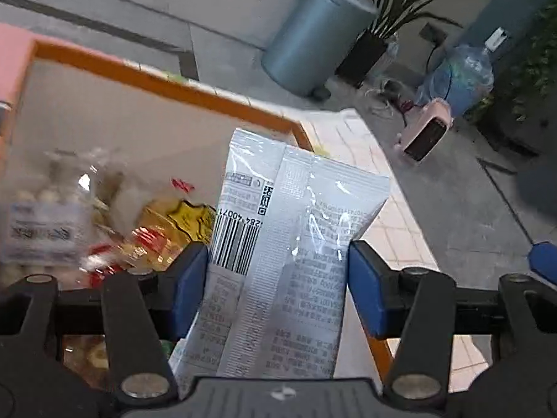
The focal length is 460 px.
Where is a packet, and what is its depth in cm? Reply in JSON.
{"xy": [285, 330], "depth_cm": 13.5}
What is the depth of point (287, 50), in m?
1.600
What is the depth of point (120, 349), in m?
0.069
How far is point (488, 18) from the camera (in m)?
2.272
